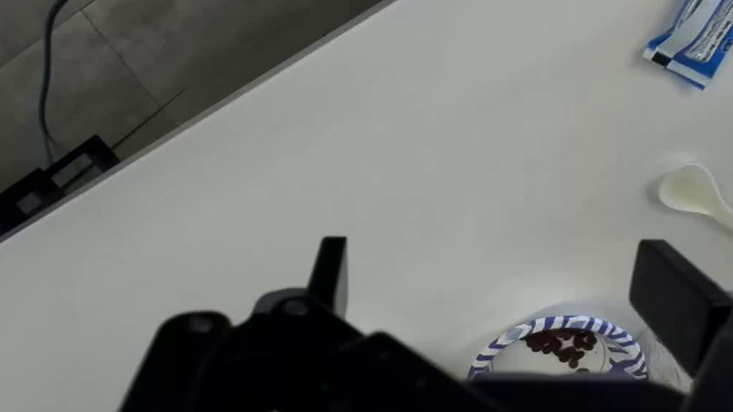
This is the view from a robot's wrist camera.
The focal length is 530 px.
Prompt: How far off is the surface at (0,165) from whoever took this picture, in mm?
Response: 1268 mm from the camera.

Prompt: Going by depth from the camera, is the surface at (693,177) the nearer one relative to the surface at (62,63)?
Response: Yes.

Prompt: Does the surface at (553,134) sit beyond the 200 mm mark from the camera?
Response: Yes.

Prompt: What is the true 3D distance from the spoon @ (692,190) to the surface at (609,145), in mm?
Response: Approximately 75 mm.

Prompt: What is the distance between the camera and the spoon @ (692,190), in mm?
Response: About 381 mm from the camera.

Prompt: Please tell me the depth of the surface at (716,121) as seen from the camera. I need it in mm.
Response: Maybe 358 mm.

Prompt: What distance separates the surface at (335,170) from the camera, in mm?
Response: Depth: 382 mm.

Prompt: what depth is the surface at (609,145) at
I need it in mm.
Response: Close to 369 mm.

